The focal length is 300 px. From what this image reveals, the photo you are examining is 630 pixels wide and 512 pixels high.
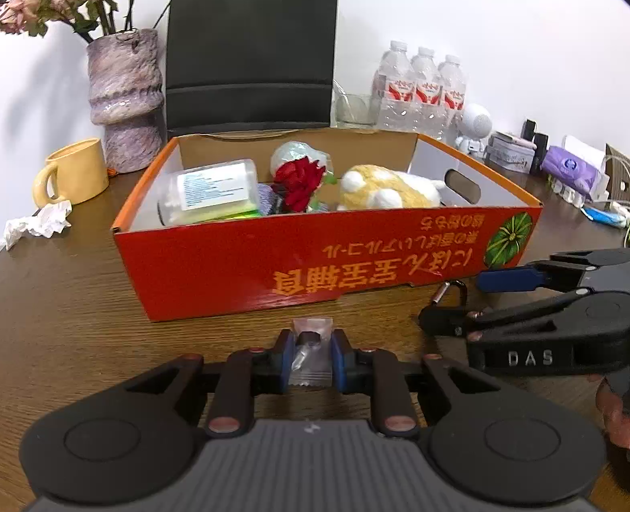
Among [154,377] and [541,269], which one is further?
[541,269]

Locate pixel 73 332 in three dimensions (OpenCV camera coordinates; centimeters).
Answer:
(-17.6, 5.5, 16.1)

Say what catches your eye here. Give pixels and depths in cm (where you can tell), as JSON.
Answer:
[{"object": "red fabric rose", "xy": [300, 180], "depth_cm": 26.7}, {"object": "small clear plastic sachet", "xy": [313, 355]}, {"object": "clear labelled bottle", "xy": [212, 188]}]

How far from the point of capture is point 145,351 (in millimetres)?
160

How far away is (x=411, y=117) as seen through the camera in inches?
20.69

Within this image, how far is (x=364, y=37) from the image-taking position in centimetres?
46.1

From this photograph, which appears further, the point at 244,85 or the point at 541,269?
the point at 244,85

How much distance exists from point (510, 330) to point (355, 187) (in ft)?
0.58

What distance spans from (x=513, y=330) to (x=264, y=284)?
13.9cm

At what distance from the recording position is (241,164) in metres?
0.23

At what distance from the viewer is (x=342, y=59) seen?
48.5 centimetres

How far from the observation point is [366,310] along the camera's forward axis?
0.664 ft

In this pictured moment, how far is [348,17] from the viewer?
432 millimetres

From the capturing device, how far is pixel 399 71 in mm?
469

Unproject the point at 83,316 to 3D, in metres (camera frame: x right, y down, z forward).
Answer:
(-0.176, 0.044, 0.175)

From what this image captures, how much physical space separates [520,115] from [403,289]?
2.387ft

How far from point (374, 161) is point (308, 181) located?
6.71 inches

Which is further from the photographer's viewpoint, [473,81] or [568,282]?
[473,81]
